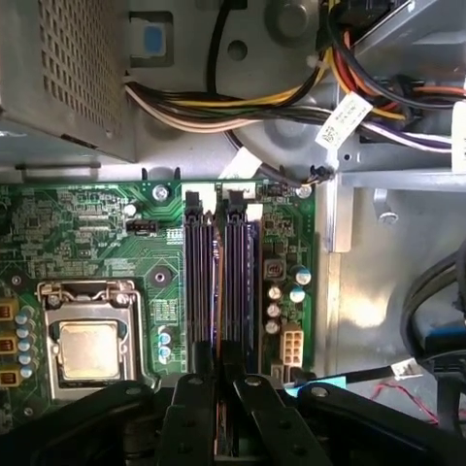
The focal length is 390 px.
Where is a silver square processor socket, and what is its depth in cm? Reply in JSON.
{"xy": [89, 342], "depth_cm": 20.0}
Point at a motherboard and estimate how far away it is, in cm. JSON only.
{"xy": [26, 296], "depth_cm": 20.1}
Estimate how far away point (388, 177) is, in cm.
14.8
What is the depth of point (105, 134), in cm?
12.2
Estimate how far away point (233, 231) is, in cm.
18.1
